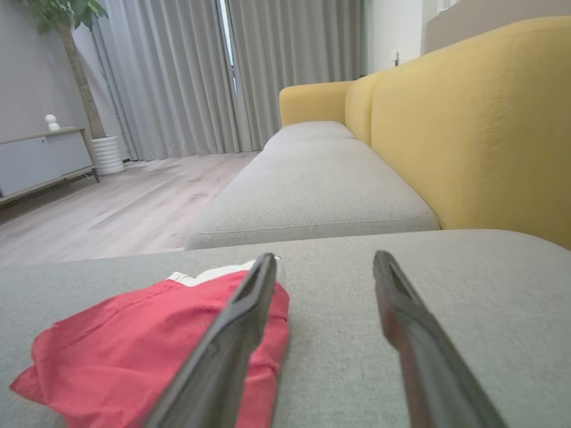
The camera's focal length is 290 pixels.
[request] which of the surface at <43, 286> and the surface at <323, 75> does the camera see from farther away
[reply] surface at <323, 75>
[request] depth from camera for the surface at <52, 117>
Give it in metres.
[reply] 2.75
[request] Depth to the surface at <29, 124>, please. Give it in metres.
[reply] 2.69
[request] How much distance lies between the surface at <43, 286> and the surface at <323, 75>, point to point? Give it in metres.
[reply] 3.49
